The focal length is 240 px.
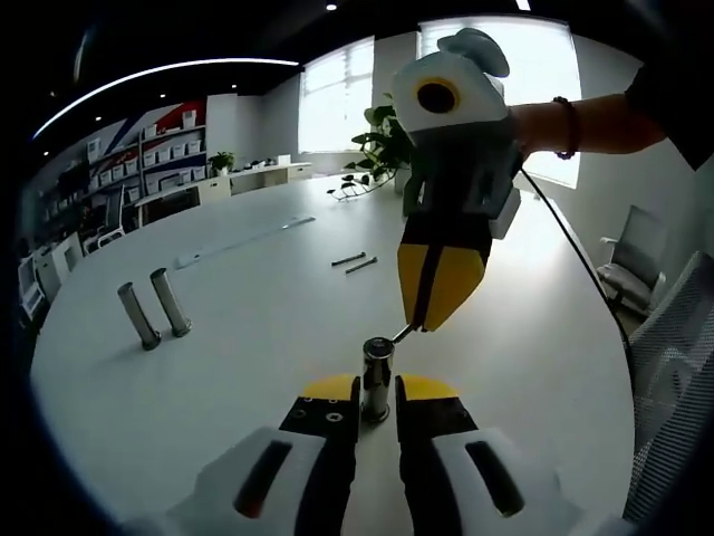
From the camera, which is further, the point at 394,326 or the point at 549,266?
the point at 549,266

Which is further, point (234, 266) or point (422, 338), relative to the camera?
point (234, 266)

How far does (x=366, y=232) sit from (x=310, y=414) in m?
0.36

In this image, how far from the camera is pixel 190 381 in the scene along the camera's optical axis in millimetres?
128

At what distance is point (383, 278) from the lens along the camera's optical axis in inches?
10.86

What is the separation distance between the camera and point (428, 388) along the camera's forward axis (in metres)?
0.10

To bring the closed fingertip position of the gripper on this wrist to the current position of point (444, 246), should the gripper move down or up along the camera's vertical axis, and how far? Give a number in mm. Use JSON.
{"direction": "up", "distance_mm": 73}

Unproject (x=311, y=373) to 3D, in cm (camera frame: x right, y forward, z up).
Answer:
(-4.4, 15.6, -7.3)

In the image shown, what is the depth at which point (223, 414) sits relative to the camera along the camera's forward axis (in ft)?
0.37

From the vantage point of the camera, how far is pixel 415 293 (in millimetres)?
128

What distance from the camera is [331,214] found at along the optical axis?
0.51 metres

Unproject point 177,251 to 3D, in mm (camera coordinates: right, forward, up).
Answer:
(-372, 336, 39)

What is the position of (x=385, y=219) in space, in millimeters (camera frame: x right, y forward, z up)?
(26, 489, 112)

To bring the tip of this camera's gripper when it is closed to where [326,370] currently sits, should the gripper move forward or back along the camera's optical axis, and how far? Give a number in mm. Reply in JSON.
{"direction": "forward", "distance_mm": 44}

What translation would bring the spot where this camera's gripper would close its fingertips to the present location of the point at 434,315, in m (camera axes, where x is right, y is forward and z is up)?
(0.028, 0.003, 0.036)

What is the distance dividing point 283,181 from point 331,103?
4.926ft

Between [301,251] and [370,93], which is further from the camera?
[370,93]

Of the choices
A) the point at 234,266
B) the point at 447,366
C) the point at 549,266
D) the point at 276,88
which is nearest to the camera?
the point at 447,366

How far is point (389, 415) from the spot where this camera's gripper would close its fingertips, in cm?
3.5

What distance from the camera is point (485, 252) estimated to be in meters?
0.12

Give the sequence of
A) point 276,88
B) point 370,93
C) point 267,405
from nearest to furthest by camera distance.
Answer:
point 267,405, point 370,93, point 276,88

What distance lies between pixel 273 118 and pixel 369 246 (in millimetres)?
5326

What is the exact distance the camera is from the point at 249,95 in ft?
12.37

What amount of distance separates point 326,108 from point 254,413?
4084mm

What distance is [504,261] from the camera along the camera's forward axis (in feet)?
1.09

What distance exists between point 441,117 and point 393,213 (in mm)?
412

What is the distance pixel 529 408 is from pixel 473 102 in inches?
8.06
